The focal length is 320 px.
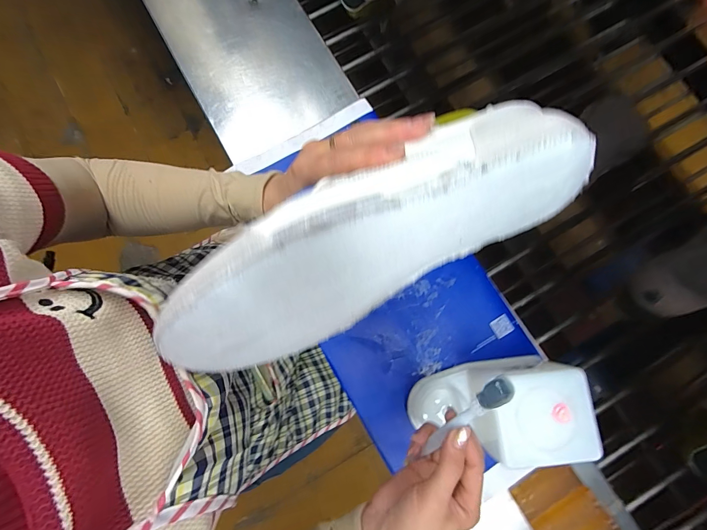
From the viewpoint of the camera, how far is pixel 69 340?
0.592 feet

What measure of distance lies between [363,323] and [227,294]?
320 millimetres

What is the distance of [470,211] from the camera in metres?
0.193

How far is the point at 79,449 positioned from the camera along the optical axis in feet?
0.517

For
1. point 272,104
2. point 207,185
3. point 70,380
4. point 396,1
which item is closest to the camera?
point 70,380

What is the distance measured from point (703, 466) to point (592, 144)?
0.558 m

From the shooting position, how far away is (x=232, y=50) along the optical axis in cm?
55.6

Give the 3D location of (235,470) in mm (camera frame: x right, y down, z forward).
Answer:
(-88, 153, 240)

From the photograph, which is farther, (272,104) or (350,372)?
(272,104)

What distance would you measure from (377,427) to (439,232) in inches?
13.56

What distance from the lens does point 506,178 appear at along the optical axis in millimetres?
184

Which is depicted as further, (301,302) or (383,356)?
(383,356)

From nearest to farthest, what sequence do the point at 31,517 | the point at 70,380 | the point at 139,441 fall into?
the point at 31,517, the point at 70,380, the point at 139,441

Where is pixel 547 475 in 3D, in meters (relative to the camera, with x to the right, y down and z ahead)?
(0.254, 0.274, 0.421)

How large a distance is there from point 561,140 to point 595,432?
13.17 inches

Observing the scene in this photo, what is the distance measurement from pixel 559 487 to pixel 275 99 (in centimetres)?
69.8

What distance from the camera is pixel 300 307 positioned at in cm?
18.6

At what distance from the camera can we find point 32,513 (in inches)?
5.49

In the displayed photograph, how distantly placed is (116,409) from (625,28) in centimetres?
99.0

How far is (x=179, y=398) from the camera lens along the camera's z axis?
0.772 ft

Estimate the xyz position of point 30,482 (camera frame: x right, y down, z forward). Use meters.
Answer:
(-0.143, 0.096, 0.143)

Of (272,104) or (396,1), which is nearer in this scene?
(272,104)

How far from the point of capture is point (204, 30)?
1.847ft
